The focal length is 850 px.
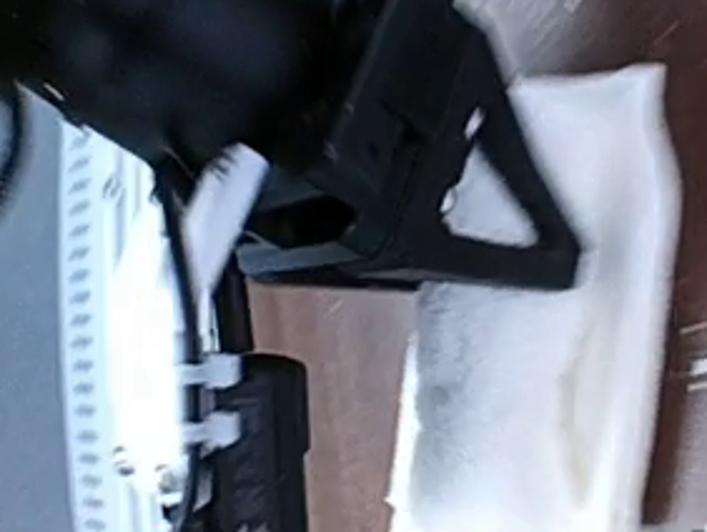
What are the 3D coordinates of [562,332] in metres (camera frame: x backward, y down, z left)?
(-0.237, 0.019, -0.059)

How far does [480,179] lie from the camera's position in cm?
23.7

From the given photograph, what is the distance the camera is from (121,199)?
393 mm

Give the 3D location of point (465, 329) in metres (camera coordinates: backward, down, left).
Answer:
(-0.239, 0.018, -0.031)

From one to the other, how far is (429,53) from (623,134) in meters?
0.086

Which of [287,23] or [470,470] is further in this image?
[470,470]

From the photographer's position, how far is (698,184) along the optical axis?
23.3cm

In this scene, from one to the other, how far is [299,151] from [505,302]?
9.2 cm

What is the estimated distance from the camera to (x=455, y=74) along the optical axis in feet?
0.610

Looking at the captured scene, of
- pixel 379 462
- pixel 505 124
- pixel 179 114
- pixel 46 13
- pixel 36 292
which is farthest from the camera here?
pixel 36 292

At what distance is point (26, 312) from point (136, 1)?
33.0 centimetres

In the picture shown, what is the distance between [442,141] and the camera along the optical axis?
18.8 centimetres

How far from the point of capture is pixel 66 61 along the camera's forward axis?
0.525ft

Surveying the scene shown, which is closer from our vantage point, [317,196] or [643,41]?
[317,196]

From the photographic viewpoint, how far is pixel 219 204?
0.562 ft

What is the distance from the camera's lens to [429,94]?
177 mm

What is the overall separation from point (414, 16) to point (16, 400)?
368 millimetres

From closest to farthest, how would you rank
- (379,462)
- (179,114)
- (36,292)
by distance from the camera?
(179,114) → (379,462) → (36,292)

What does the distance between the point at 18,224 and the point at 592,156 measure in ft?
1.101

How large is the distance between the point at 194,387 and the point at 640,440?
0.133 m

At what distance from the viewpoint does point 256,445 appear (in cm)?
17.1

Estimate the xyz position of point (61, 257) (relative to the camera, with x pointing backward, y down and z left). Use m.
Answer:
(-0.424, -0.001, 0.151)
